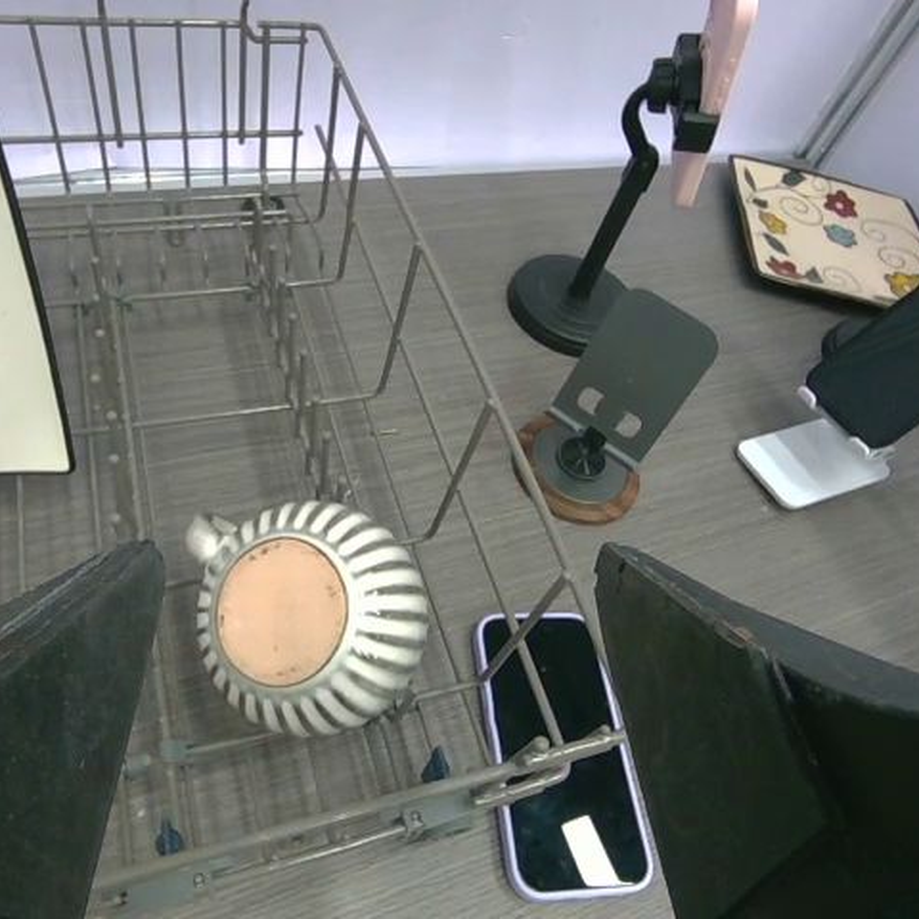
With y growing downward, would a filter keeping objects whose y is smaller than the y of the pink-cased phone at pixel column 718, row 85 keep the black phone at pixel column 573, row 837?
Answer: No.
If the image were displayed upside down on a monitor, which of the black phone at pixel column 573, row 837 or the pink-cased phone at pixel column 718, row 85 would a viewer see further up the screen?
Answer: The black phone.
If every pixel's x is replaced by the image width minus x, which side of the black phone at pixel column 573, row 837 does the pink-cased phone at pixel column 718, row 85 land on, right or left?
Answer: Left.
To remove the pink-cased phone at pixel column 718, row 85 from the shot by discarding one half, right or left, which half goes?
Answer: Right.
